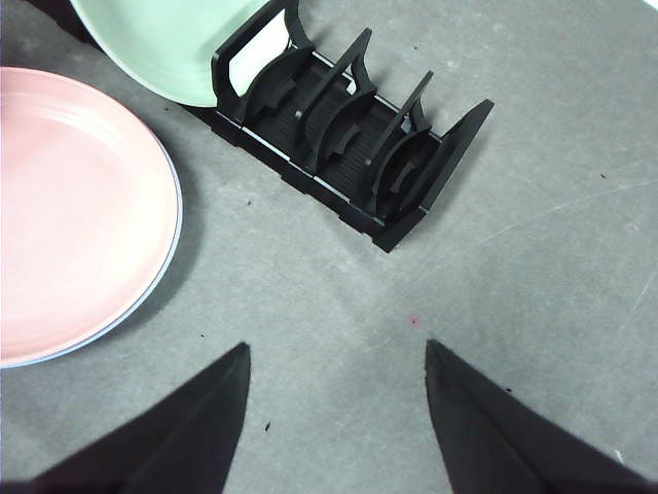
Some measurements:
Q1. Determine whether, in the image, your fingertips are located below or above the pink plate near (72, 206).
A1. below

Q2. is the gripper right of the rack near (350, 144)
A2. no

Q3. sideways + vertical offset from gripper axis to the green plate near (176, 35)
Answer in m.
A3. 0.119 metres left, then 0.092 metres up

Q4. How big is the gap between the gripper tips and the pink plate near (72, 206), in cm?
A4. 27.8 centimetres

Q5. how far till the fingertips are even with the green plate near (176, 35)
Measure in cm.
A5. 27.2 centimetres

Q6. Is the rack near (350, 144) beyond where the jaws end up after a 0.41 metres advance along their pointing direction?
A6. no

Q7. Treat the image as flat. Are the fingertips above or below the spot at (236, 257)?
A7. below

